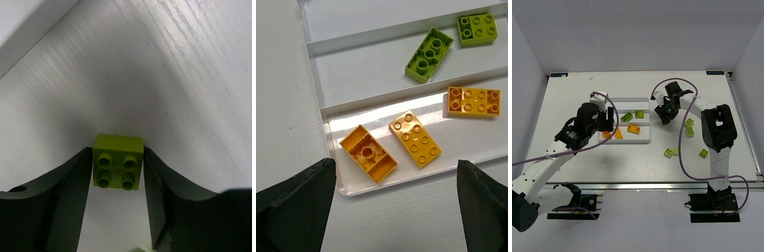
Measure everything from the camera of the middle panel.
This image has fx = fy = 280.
the spot at (442, 203) depth estimate: 33.2 cm
distance from camera to the spot at (354, 134): 32.3 cm
range to the spot at (327, 186): 13.7 cm
the orange bricks near (414, 138) distance from viewpoint: 32.5 cm
the spot at (379, 98) ↔ the orange bricks near (414, 138) distance: 6.4 cm
